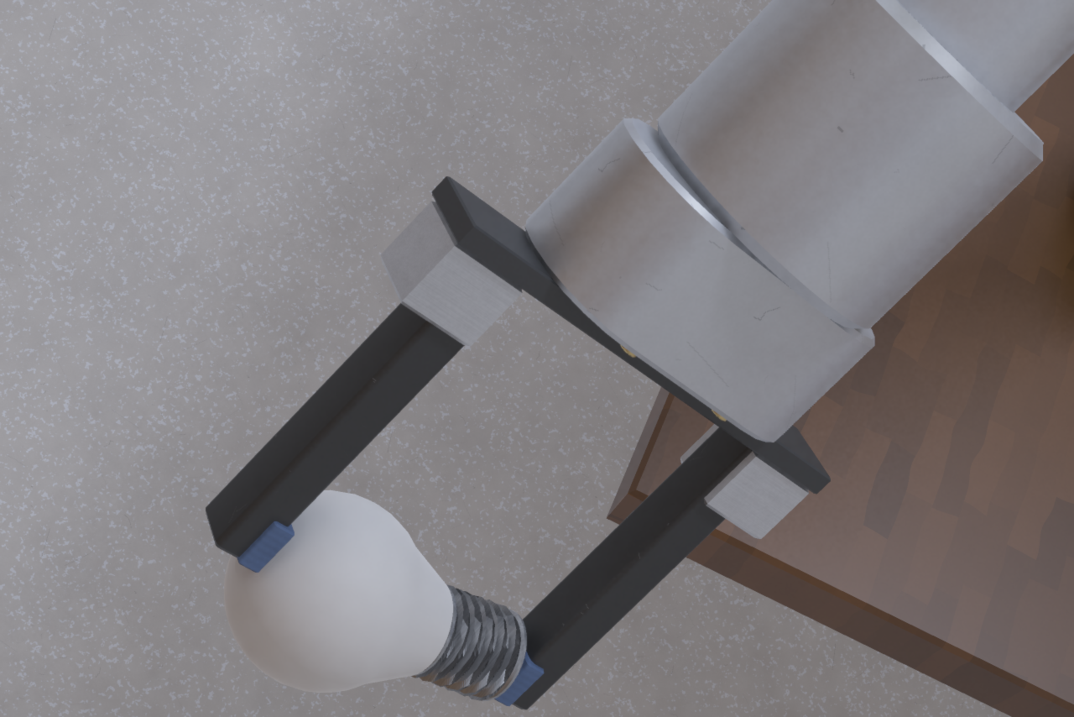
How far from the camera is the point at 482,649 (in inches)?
22.41

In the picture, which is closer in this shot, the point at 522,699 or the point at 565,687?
the point at 522,699

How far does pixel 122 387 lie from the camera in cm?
149.9

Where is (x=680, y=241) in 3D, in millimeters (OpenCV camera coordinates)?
(32, -26, 497)

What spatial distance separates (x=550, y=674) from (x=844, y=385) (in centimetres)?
26.4

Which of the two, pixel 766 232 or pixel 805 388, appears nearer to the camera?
pixel 766 232

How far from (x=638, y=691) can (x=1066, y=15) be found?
1.060 metres

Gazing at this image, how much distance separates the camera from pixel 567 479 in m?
1.557

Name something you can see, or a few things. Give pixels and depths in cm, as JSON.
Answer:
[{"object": "bulb", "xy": [367, 609], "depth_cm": 53.1}]

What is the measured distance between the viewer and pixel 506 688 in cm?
57.5

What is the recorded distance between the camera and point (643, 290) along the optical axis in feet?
1.642

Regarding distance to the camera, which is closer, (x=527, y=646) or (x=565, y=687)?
(x=527, y=646)

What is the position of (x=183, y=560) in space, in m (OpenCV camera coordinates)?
(-0.233, 0.133, 1.462)

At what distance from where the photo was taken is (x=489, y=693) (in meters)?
0.576

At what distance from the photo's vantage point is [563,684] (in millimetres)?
1496

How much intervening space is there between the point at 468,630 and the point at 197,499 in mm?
940

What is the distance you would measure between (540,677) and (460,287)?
131 millimetres

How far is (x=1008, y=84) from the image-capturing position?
1.640 feet
